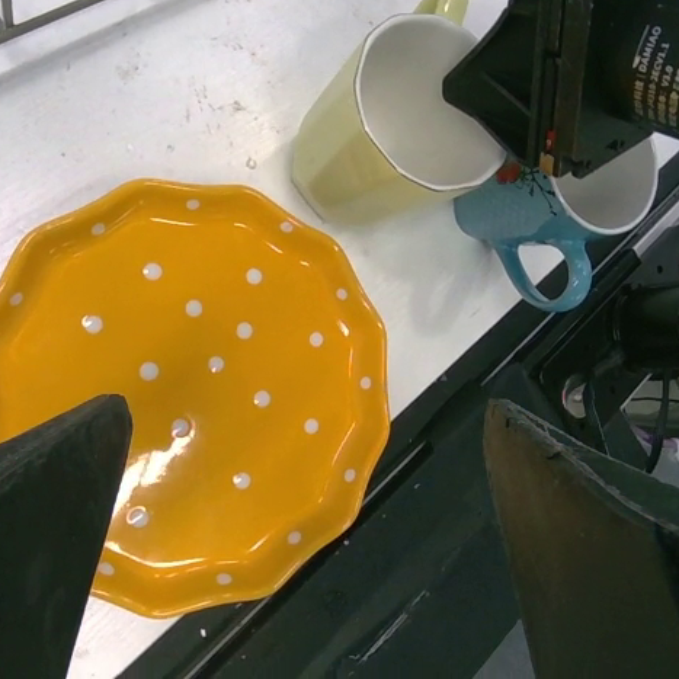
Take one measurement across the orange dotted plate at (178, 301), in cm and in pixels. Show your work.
Actual size ≈ 19.5 cm
Edge pixels: (38, 230), (329, 541)
Size in the image = √((329 - 38)² + (541 - 230)²) = 426 px
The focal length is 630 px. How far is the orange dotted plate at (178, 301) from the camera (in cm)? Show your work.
Distance from the camera = focal length × actual size / size in the image = 630 × 19.5 / 426 = 28.8 cm
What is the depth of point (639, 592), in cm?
7.4
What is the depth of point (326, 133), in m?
0.32
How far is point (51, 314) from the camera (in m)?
0.27
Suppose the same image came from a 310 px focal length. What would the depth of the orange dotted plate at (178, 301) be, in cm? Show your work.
Distance from the camera = focal length × actual size / size in the image = 310 × 19.5 / 426 = 14.2 cm
